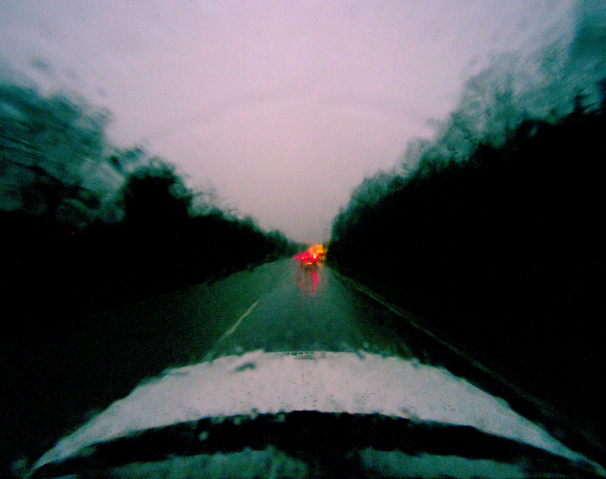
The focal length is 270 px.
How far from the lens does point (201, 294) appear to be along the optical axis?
32.3ft

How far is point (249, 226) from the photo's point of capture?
2193 inches

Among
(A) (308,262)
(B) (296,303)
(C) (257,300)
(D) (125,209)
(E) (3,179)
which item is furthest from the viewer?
(A) (308,262)

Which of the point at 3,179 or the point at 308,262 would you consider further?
the point at 308,262

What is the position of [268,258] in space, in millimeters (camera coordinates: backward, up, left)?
(-44745, -3333, 6165)

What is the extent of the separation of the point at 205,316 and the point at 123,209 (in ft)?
41.6

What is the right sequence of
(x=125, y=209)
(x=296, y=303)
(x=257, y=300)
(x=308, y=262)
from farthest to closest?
(x=308, y=262)
(x=125, y=209)
(x=257, y=300)
(x=296, y=303)

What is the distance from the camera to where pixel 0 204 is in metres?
9.63

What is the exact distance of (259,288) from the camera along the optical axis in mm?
11686

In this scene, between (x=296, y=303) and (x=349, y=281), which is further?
(x=349, y=281)

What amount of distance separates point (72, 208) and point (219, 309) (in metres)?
10.0

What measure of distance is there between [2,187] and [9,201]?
1013mm

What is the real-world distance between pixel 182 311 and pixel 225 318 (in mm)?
1507

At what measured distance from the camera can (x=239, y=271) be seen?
22726mm

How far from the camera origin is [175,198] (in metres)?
20.5

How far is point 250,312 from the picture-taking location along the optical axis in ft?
22.8

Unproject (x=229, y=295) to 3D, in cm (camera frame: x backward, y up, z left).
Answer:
(-934, -200, 268)

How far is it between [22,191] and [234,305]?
9.44 m

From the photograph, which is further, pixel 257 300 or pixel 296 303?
pixel 257 300

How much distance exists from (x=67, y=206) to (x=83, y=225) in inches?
44.7

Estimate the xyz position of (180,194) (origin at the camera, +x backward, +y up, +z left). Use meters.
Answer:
(-20.76, 3.44, 9.66)

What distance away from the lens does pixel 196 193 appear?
88.6 feet

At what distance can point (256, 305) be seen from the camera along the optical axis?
7.75 m
